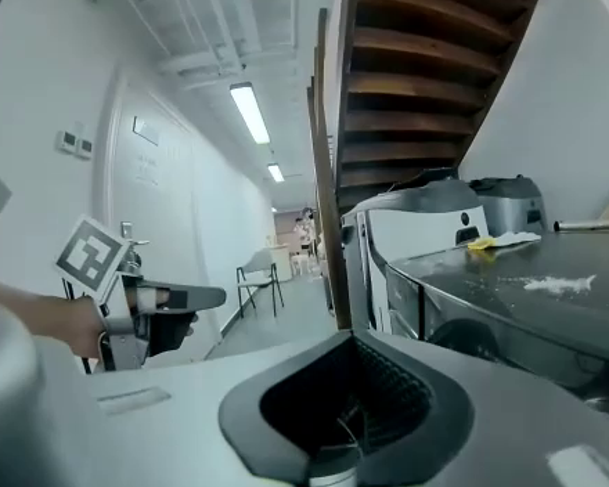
In this picture, how far from the camera is point <483, 244>?
A) 1245 millimeters B) 2267 millimeters C) 375 millimeters D) 683 millimeters

C

i need the depth for point <454, 299>
A) 86 millimeters B) 208 millimeters C) 134 millimeters

B

In this photo, does point <485, 147> lie less than 3000 millimeters from the point the shot was taken from?
A) Yes B) No

A

What's the as-the-crow-flies distance from point <483, 244> to point <363, 111>?
A) 2649 millimeters B) 1218 millimeters

B

Check: point <363, 111> nearer than 3000 millimeters to camera?
A) Yes B) No

A

Please compare point <511, 64> and point <253, 285> and say which is nearer to the camera.
A) point <253, 285> B) point <511, 64>

B

Distance of point <386, 213> from the lens?
A) 718 millimeters B) 273 millimeters C) 442 millimeters D) 168 millimeters

A

